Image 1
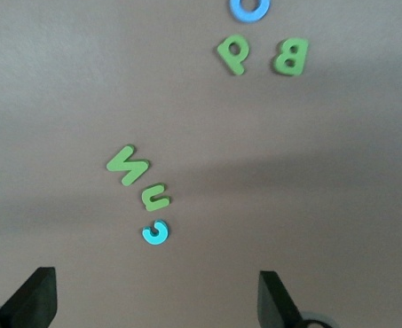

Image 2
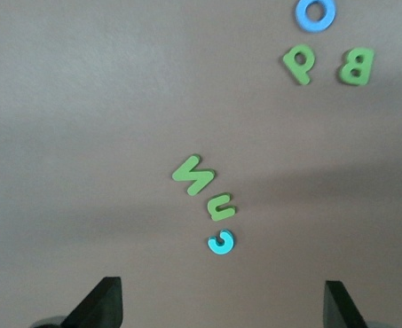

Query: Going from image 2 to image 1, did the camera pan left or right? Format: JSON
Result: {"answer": "right"}
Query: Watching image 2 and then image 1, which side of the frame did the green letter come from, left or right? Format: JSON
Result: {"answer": "right"}
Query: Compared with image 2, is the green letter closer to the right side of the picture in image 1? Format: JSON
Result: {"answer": "no"}
